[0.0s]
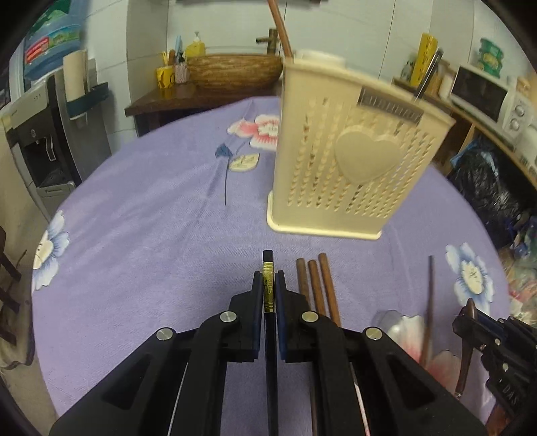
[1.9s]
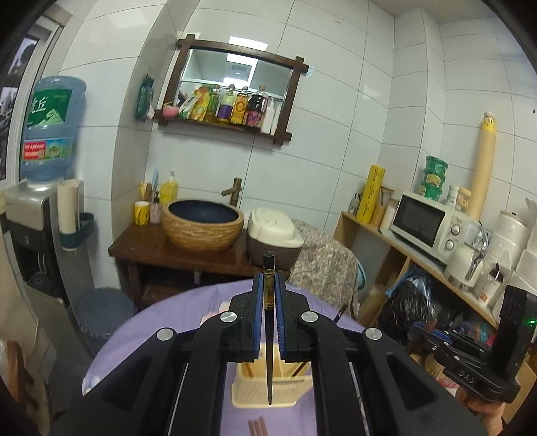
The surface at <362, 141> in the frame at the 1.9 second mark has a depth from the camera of 123.1 cm.
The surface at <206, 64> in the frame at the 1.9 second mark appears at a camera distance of 86.2 cm.
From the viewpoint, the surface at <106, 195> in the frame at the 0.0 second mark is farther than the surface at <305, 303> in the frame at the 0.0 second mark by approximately 12.1 cm.
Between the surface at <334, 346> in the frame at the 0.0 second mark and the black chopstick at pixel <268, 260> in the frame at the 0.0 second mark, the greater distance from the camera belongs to the black chopstick at pixel <268, 260> in the frame at the 0.0 second mark.
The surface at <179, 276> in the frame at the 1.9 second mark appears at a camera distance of 104.3 cm.
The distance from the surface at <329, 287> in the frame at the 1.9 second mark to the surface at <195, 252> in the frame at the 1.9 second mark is 65.1 cm.
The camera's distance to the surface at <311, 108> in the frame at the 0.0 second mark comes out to 11.3 cm.
